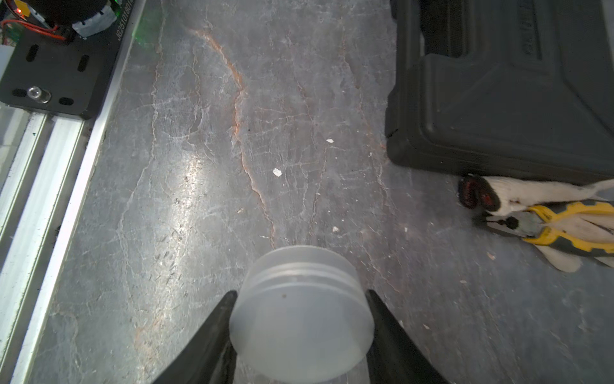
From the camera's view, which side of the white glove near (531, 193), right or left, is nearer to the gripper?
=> left
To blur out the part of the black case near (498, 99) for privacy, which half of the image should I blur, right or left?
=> right
